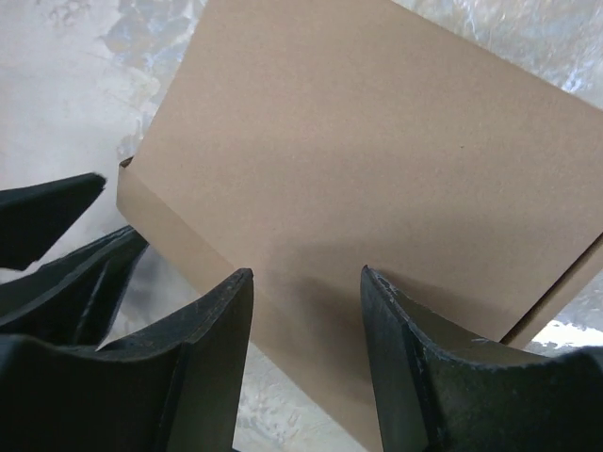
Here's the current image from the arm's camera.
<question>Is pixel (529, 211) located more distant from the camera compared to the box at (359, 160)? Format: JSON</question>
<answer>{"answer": false}</answer>
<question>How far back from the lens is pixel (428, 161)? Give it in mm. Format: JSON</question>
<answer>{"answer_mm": 143}</answer>
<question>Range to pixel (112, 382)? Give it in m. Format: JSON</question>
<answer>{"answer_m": 0.047}</answer>
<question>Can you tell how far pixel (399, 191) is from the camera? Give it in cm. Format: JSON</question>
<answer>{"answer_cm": 14.7}</answer>
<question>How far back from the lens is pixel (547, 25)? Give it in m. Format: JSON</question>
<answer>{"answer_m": 0.150}</answer>
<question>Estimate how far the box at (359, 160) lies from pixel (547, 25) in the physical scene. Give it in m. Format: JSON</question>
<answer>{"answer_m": 0.095}</answer>
